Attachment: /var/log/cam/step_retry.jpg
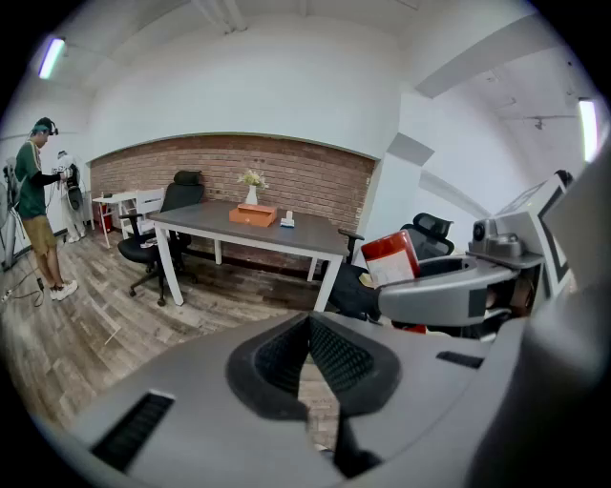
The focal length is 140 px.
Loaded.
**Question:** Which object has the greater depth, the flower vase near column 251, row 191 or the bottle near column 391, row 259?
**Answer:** The flower vase is the farther one.

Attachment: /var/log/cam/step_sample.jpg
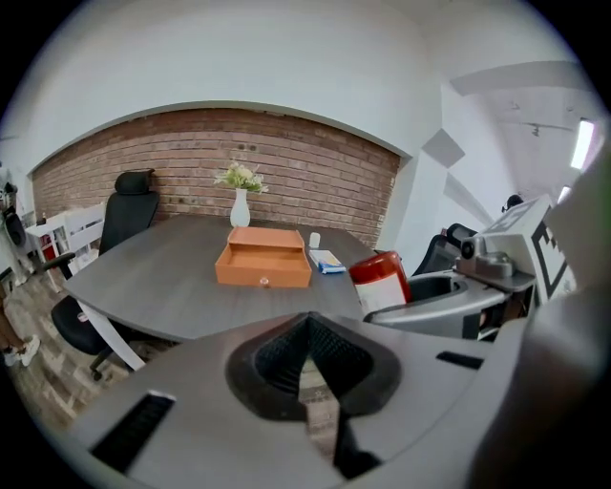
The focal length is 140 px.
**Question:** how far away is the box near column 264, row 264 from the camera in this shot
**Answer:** Its depth is about 42.8 cm.

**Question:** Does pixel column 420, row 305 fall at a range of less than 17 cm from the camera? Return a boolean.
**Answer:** true

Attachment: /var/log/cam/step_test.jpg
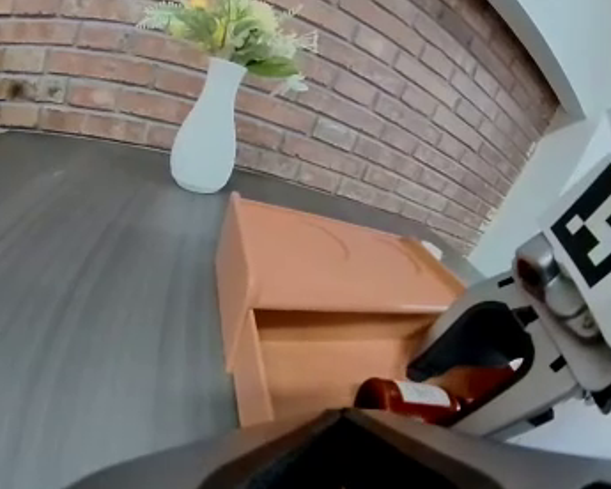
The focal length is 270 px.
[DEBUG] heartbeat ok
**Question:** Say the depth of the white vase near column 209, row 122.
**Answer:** Roughly 38.0 cm.

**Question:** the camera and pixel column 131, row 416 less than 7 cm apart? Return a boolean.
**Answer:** false

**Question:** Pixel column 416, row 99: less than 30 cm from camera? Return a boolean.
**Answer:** false

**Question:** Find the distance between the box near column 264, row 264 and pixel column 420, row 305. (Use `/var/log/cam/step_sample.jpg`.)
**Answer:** Approximately 40.7 cm.

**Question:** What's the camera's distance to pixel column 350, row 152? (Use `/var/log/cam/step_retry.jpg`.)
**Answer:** 115.2 cm, roughly.

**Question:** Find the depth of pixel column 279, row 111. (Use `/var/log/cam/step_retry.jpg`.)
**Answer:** It's 92.1 cm away.

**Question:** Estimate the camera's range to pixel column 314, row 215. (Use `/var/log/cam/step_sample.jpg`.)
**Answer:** 94.3 cm or so.

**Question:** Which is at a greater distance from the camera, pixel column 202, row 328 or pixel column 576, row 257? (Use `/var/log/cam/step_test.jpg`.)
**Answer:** Pixel column 202, row 328 is more distant.

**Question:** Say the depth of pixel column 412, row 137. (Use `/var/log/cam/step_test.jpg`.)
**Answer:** Approximately 67.4 cm.

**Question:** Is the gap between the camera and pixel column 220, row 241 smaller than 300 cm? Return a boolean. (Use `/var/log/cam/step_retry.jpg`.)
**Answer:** true

